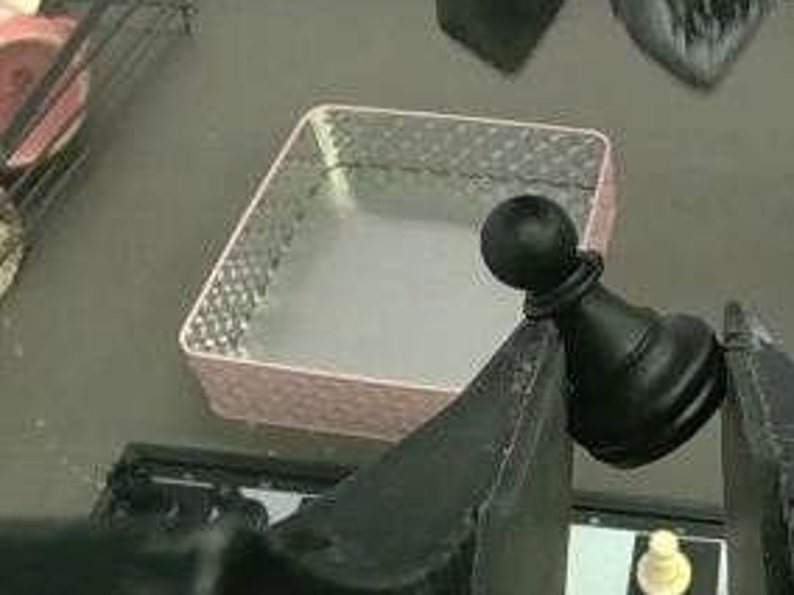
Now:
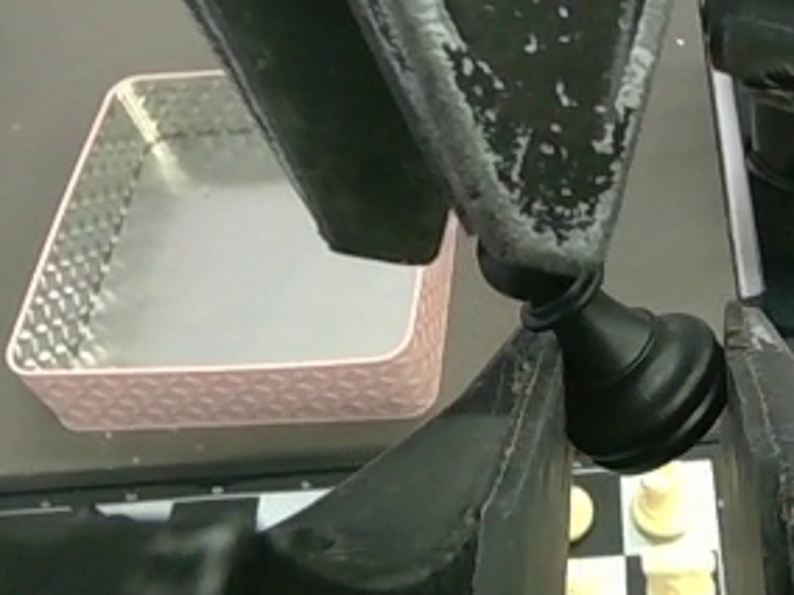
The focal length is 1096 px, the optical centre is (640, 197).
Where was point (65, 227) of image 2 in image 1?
[247, 229]
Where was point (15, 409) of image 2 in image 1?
[176, 386]
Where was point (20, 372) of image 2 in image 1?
[189, 352]
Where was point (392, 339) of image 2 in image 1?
hidden
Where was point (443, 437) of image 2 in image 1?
on the gripper
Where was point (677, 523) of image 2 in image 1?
out of view
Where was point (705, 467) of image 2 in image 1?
out of view
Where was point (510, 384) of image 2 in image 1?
on the gripper
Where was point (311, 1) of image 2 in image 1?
moved
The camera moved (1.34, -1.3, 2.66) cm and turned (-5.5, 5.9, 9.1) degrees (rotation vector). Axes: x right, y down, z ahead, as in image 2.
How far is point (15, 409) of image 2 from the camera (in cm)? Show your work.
Same point in image 1: (176, 386)
Lens distortion: too large to triangulate
Depth by eye ≈ 48.7 cm
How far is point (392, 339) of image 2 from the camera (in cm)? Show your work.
Same point in image 1: hidden, so can't triangulate
Depth by eye ≈ 49.7 cm
